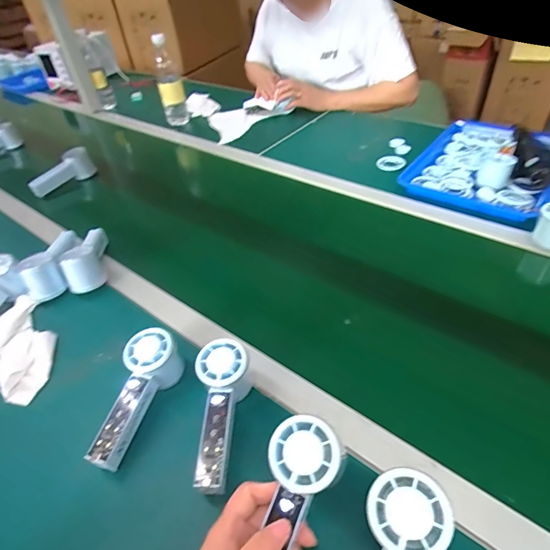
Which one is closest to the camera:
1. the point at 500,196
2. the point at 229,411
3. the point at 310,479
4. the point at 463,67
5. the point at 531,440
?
the point at 310,479

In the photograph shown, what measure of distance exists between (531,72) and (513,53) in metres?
0.156

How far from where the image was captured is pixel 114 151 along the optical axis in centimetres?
139.8

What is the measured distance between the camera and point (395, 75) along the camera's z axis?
106.2cm

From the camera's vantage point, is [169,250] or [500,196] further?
[169,250]

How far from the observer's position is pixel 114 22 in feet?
7.466

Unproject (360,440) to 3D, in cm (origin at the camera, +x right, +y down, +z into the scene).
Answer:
(9.2, 17.6, 41.2)

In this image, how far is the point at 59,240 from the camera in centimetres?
67.7

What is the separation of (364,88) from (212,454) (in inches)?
42.06

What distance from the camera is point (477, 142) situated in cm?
85.9

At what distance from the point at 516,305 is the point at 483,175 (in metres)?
0.534

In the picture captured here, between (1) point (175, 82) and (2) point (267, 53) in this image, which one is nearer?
(1) point (175, 82)

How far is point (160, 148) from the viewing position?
56.67 inches

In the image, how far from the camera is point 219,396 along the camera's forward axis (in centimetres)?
41.3

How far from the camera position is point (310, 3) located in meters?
1.028

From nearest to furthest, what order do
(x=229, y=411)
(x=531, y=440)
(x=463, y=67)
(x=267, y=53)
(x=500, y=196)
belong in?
(x=229, y=411) < (x=500, y=196) < (x=531, y=440) < (x=267, y=53) < (x=463, y=67)

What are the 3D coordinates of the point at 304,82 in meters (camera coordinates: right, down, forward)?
(0.081, -0.525, 1.055)

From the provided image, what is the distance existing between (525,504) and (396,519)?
1014mm

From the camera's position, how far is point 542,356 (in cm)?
105.9

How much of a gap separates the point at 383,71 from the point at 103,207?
33.79 inches

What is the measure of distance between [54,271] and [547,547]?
677mm

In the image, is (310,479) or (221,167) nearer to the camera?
(310,479)

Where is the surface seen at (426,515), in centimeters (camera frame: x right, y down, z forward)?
(10.8, 17.1, 27.4)
